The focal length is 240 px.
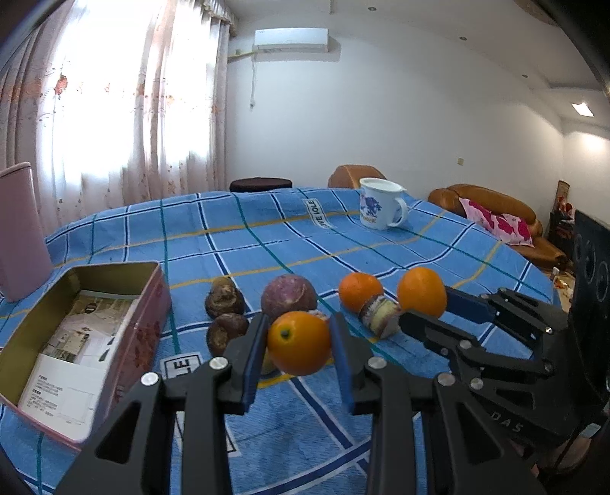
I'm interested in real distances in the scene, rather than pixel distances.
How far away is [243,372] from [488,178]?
3.62 metres

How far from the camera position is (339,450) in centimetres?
10.3

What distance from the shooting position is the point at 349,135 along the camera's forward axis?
2.25 m

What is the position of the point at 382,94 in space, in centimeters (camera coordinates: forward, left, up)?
(199.0, -94.7, 186.1)

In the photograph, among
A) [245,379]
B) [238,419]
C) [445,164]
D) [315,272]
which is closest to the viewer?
[245,379]

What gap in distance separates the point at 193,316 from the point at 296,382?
0.12 m

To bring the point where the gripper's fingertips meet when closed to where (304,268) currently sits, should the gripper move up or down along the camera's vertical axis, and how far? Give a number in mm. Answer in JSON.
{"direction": "up", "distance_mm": 24}

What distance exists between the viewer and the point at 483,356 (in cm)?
8.3

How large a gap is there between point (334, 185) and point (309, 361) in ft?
6.31

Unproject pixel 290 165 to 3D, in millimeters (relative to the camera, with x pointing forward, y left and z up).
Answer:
(2433, 83, 1049)

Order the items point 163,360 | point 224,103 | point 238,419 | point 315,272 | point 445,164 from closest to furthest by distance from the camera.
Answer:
point 238,419 < point 163,360 < point 315,272 < point 224,103 < point 445,164

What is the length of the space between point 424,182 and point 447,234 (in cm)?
250.6

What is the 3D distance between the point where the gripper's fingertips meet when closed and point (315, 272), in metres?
0.17

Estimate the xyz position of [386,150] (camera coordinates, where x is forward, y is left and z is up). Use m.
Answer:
(2.291, -0.996, 1.238)

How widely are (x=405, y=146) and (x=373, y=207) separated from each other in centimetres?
239.9

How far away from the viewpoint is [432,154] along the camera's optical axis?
2.24 meters

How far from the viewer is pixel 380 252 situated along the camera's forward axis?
363mm

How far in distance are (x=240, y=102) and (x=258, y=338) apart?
9.093 feet

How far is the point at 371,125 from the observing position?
2.18 m

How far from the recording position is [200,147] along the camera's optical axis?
1.83m

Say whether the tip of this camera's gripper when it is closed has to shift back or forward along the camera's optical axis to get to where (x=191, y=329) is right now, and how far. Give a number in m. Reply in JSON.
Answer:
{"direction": "forward", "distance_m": 0.064}

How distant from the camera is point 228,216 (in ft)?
1.40

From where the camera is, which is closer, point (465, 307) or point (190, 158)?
point (465, 307)

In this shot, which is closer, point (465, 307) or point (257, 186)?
point (465, 307)

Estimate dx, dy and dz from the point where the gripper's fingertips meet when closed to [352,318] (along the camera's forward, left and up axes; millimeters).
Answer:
(94, -55, -23)

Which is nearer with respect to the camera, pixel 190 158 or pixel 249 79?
pixel 190 158

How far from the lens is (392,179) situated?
2.42 metres
